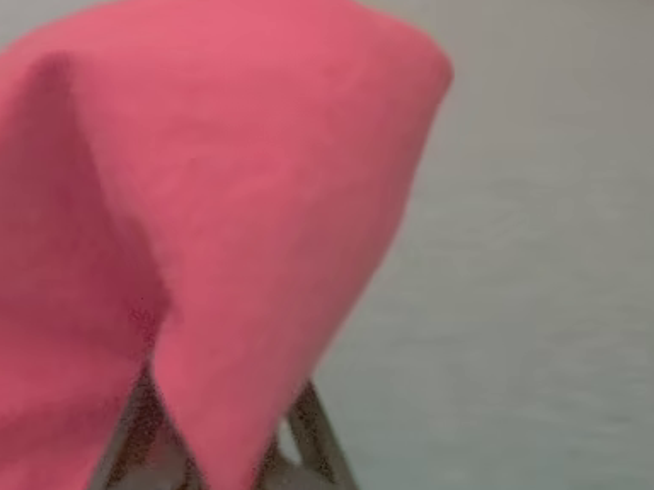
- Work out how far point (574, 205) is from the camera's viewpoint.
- The distance between the lens and point (574, 205) is 249 mm.
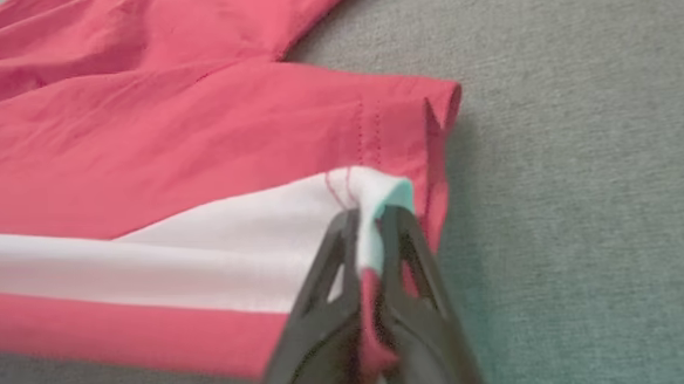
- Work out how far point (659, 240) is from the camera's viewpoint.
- The distance between the lens and point (659, 240) is 159 mm.
